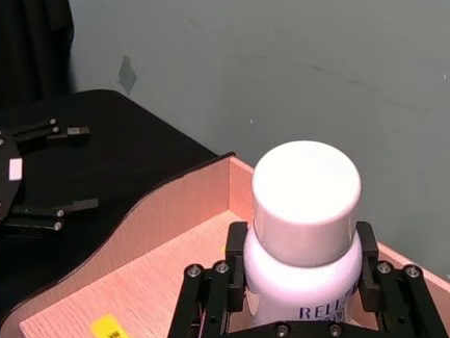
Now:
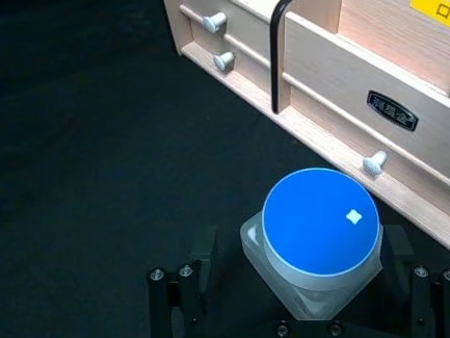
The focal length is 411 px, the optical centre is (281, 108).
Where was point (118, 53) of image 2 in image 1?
out of view
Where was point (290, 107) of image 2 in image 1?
out of view
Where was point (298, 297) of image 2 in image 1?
out of view
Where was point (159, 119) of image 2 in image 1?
out of view
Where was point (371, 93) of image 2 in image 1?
out of view
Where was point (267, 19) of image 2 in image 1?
out of view
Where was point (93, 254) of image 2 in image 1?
out of view
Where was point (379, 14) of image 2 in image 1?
out of view
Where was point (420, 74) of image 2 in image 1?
out of view
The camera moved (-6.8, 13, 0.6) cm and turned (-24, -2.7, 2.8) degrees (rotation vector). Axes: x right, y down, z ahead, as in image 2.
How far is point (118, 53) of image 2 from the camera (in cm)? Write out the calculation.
In image 1: out of view, so can't triangulate
Depth by eye ≈ 34.6 cm
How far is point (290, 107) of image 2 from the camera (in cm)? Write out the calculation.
In image 1: out of view, so can't triangulate
Depth by eye ≈ 29.6 cm
